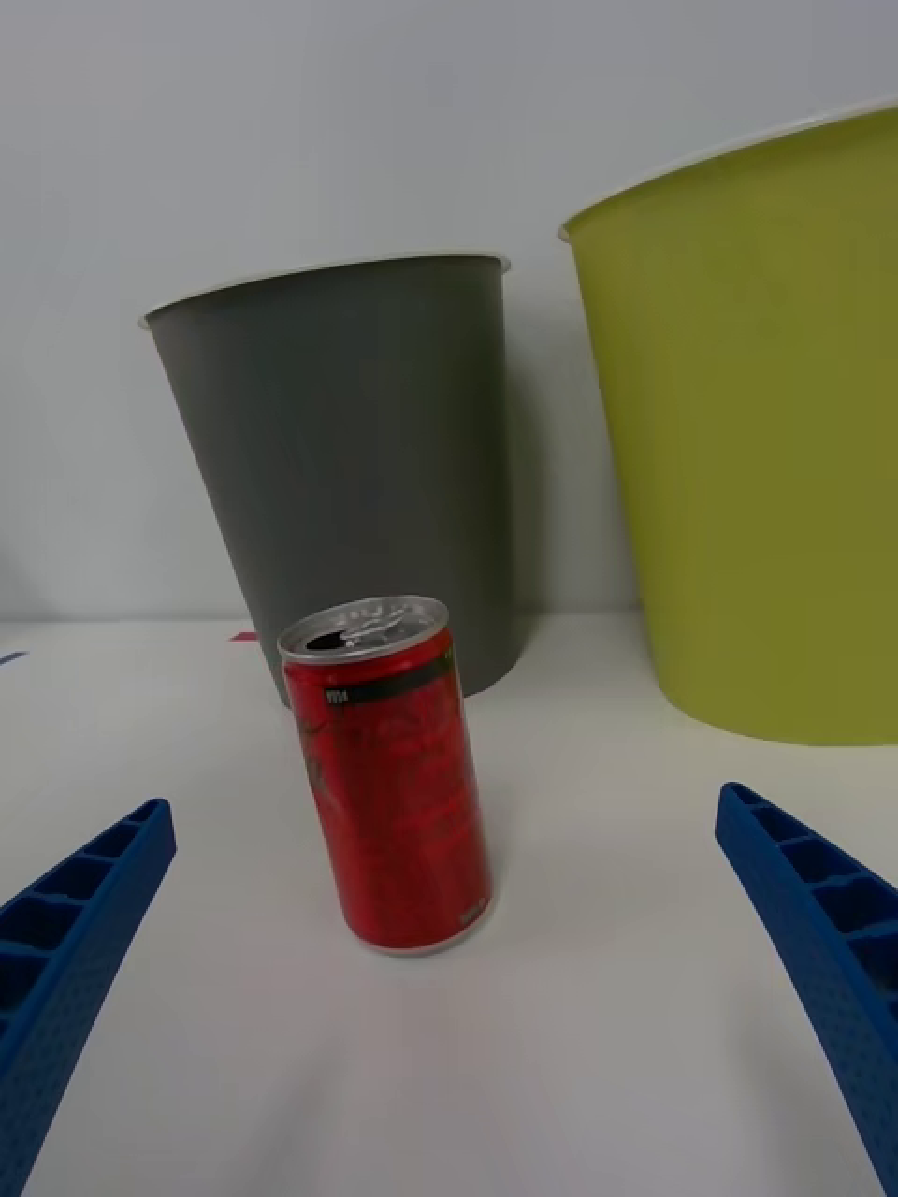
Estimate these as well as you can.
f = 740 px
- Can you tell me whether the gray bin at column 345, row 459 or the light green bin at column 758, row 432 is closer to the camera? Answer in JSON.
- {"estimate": "light green bin"}
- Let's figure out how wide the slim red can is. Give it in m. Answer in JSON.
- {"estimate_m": 0.050}
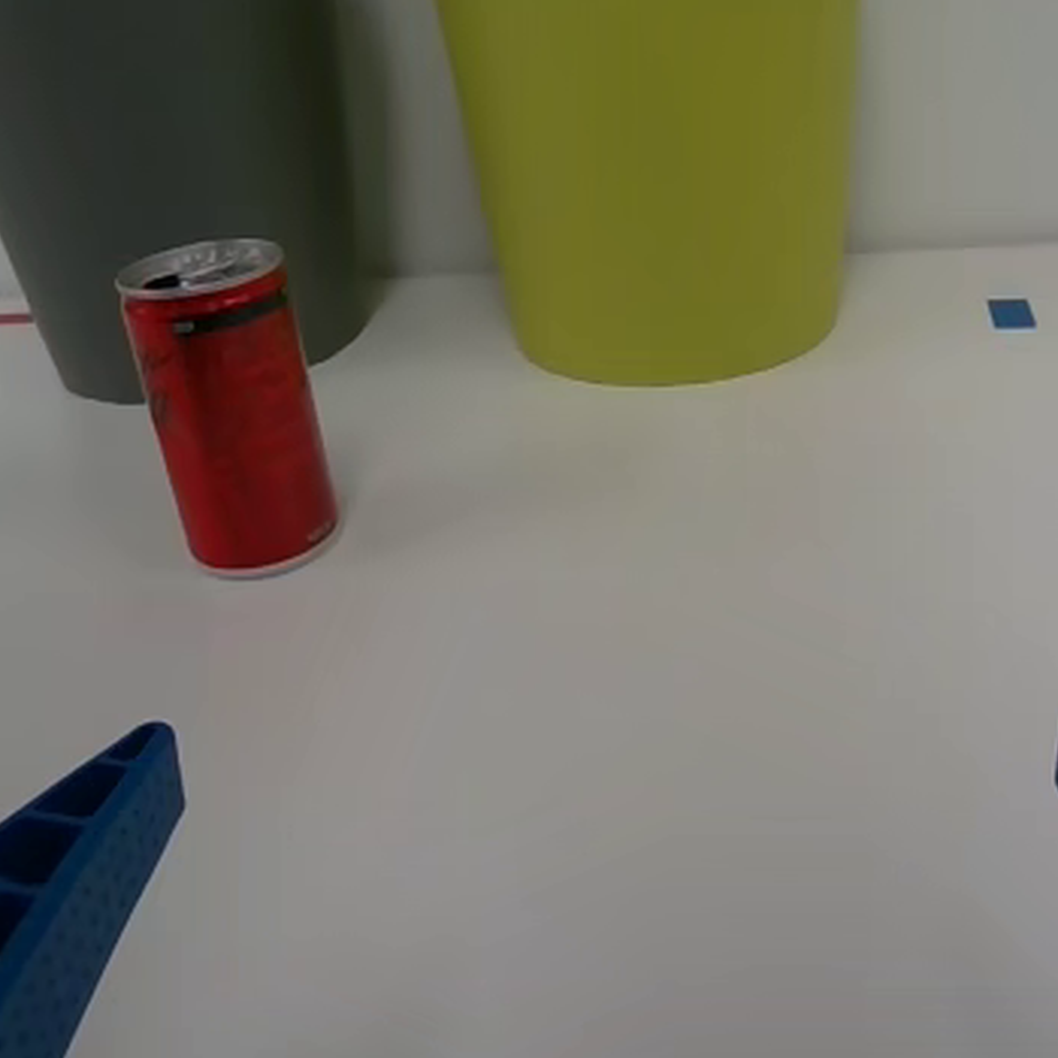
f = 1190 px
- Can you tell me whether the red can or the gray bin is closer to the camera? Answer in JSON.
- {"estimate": "red can"}
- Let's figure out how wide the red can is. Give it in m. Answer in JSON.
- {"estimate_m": 0.050}
